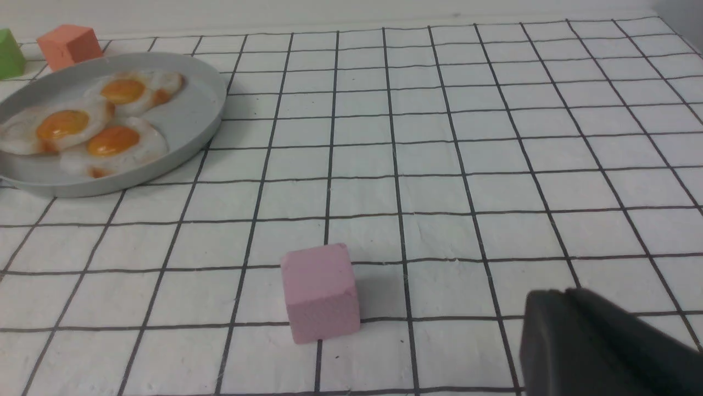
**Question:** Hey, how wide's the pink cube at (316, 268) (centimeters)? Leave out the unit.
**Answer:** 3.4

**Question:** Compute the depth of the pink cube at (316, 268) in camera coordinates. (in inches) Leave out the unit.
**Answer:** 9.8

